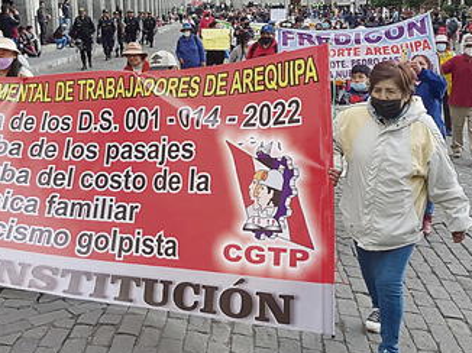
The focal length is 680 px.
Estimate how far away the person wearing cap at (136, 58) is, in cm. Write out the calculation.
Opposite edges: (136, 41), (136, 71)
Physical size ≈ 31.7 cm
Size in pixels = 71 - 41 = 30 px
Distance from the camera = focal length * physical size / size in pixels = 680 * 31.7 / 30 = 718.5 cm
